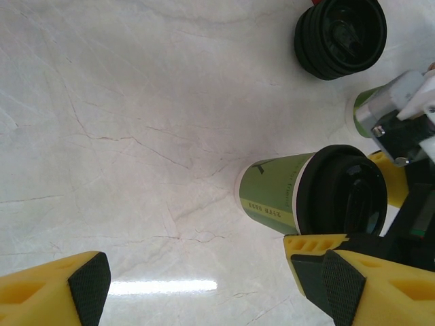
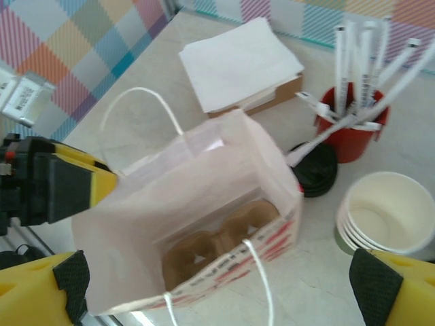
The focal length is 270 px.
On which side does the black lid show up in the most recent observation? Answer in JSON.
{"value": "right"}
